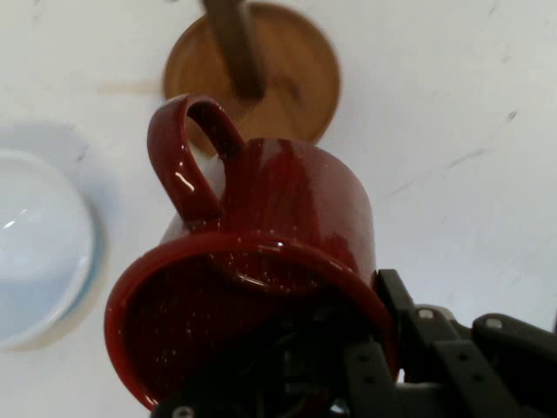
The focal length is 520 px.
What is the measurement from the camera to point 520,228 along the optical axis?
40.3cm

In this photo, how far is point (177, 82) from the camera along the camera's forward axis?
458 mm

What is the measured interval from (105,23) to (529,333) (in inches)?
18.38

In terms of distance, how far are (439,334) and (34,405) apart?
393 millimetres

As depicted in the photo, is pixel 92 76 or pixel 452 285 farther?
pixel 92 76

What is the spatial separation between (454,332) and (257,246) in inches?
2.04

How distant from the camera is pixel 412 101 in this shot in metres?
0.44

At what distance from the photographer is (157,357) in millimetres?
174

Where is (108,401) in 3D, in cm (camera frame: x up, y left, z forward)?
(-15.0, 13.2, 41.2)

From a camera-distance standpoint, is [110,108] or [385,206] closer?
[385,206]

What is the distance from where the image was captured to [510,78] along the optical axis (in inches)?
17.01

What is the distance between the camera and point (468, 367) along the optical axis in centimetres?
10.4

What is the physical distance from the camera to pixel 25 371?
1.394 ft

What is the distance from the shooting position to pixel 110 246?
1.442 ft

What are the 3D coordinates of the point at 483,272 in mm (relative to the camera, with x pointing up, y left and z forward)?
(-48, -154, 399)

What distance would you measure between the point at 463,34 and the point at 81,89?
1.101ft

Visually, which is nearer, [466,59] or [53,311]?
[53,311]

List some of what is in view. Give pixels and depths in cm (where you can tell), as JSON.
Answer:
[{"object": "white bowl", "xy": [38, 243], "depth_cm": 44.0}, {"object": "red mug", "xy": [279, 261]}, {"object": "handle", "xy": [187, 161], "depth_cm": 13.4}]
